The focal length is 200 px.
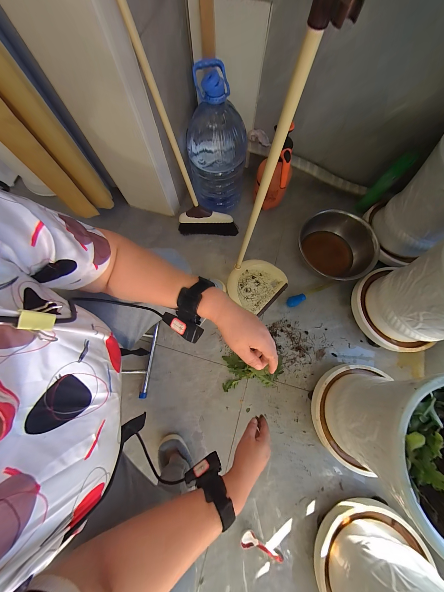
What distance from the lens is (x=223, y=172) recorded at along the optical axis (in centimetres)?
76.9

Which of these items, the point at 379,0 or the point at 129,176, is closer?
the point at 379,0

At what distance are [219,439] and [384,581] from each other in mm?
501

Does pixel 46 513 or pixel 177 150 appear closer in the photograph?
pixel 46 513

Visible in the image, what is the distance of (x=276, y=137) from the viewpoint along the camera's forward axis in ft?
0.947

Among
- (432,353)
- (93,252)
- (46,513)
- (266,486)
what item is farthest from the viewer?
(432,353)

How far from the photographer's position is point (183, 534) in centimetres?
27.7

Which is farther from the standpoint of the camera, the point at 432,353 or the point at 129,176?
the point at 129,176

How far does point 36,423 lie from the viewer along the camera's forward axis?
0.183 metres

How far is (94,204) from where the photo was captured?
0.941 meters

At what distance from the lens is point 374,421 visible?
46.0 cm

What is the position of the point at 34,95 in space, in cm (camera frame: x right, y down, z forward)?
(-58.4, -62.4, 61.8)

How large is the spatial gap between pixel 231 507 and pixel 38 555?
0.258 m

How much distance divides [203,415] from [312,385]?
1.466ft

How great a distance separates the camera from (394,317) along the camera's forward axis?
688 mm

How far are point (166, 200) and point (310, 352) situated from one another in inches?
39.81

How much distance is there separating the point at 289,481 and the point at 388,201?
3.798 feet

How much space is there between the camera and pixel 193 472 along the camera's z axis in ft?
1.214

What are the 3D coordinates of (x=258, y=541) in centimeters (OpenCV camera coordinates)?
(11.9, 80.7, 65.3)

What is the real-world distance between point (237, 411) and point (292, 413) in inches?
8.37

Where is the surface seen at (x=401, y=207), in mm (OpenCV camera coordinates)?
(664, -327, 734)

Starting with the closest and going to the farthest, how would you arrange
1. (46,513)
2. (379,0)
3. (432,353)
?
1. (46,513)
2. (379,0)
3. (432,353)

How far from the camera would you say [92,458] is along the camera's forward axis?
0.670ft
